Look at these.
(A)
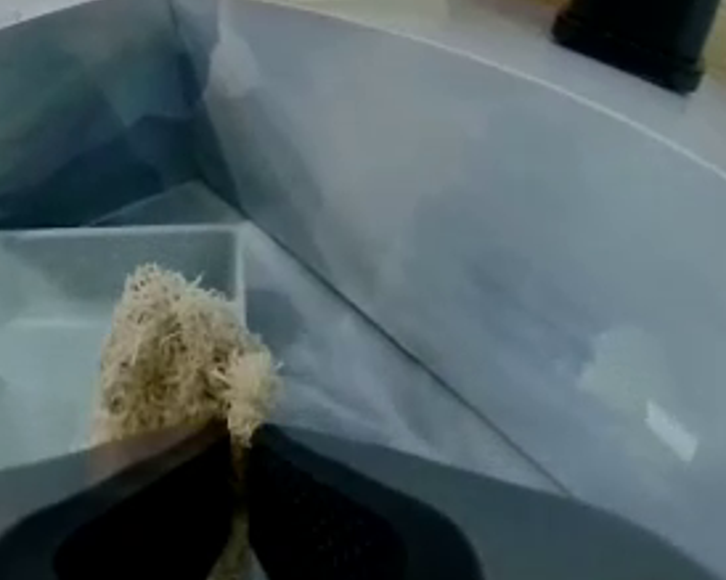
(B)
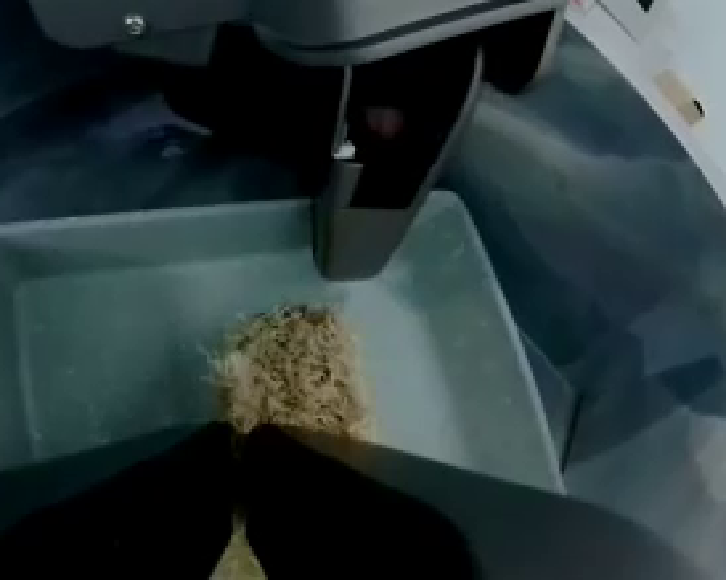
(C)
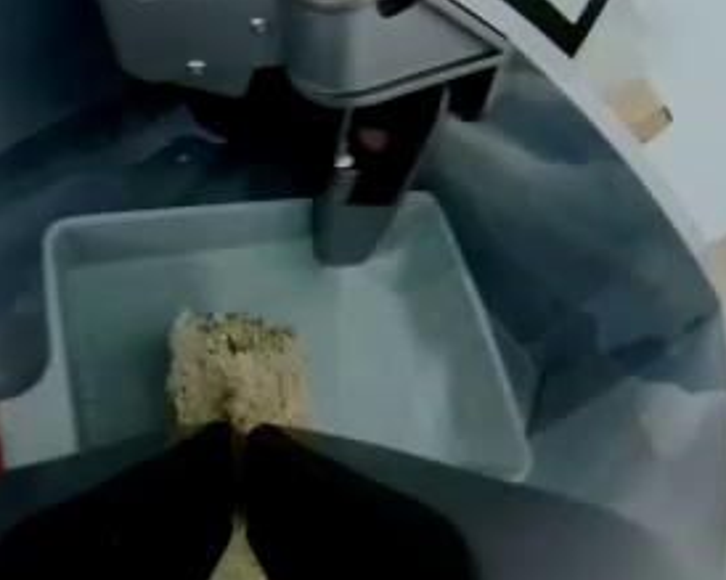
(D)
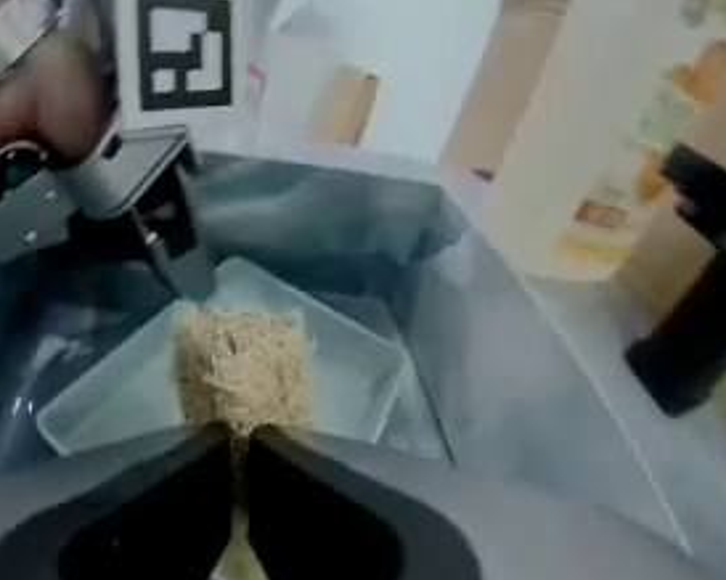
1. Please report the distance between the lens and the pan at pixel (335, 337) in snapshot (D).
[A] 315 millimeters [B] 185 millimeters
[A] 315 millimeters
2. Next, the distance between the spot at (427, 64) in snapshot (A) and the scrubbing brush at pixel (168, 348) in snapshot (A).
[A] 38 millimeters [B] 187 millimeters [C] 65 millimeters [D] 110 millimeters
[D] 110 millimeters
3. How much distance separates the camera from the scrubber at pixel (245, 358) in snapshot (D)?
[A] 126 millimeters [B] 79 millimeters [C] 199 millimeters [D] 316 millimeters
[A] 126 millimeters
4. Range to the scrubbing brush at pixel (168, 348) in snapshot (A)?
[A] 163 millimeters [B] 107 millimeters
[B] 107 millimeters
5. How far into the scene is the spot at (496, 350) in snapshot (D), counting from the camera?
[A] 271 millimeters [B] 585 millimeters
[A] 271 millimeters
